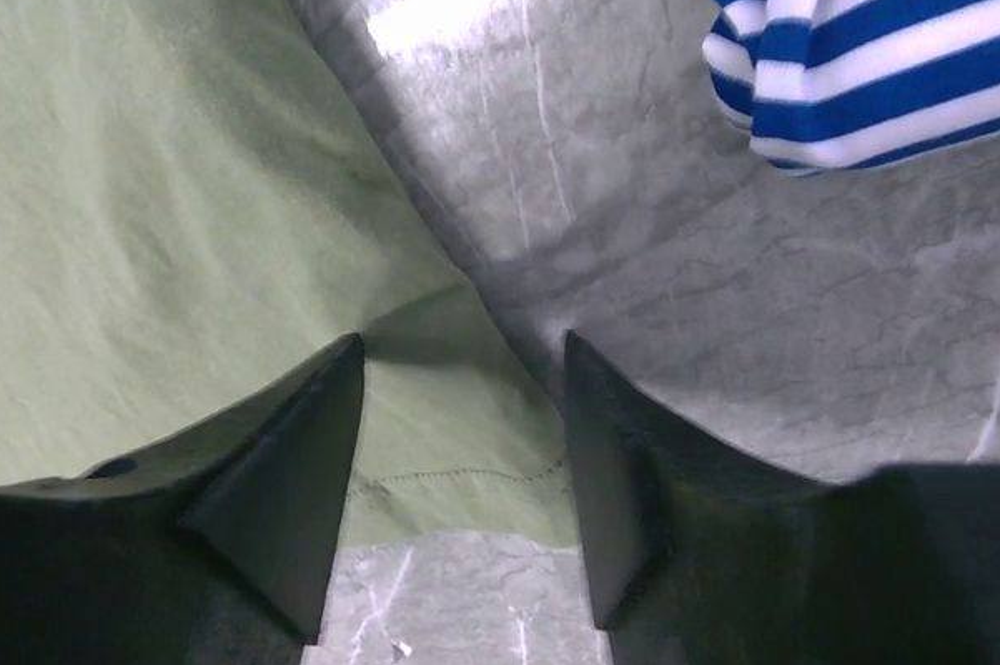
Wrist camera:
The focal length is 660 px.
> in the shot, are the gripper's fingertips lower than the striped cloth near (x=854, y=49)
yes
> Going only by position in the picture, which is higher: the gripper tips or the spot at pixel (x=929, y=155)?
the spot at pixel (x=929, y=155)
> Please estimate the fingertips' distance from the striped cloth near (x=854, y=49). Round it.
~10 cm
